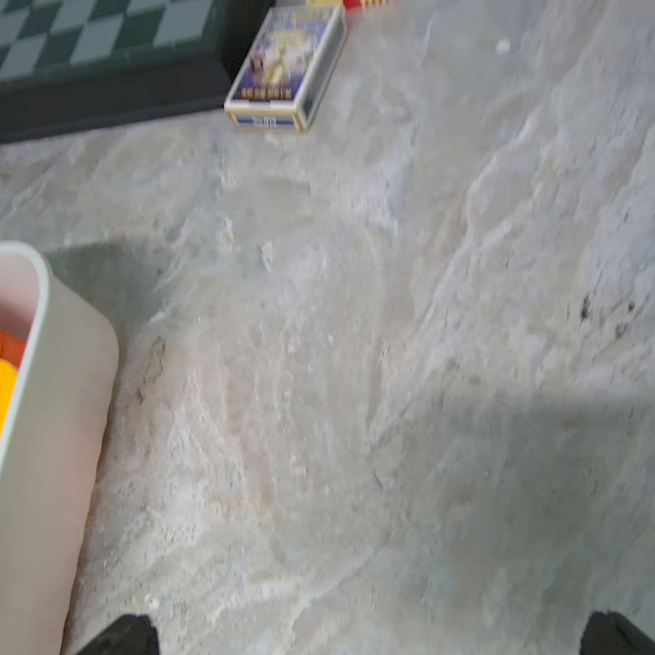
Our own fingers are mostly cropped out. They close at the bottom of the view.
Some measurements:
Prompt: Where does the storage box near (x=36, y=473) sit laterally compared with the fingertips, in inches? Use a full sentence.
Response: The side-to-side move that centers the gripper on the storage box near (x=36, y=473) is 6 in left.

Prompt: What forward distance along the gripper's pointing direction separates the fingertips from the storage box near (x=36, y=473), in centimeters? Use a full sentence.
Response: The forward distance from the fingertips along the gripper's axis to the storage box near (x=36, y=473) is 11 cm.

